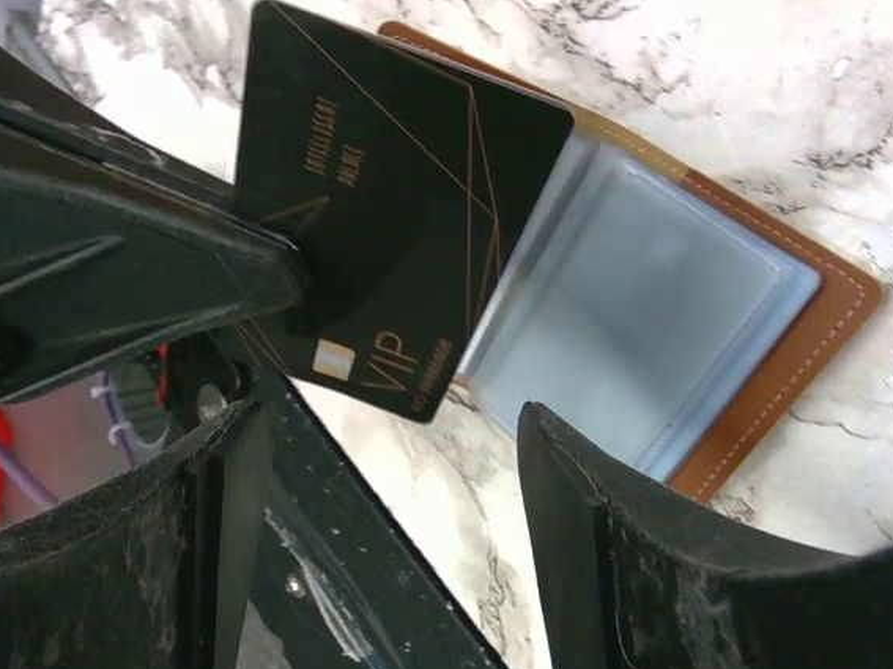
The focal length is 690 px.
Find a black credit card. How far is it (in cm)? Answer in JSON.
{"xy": [399, 151], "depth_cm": 11.7}
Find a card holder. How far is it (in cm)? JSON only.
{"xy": [747, 309], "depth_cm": 17.3}
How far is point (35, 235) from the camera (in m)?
0.133
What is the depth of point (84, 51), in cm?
44.4
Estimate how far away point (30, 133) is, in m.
0.130
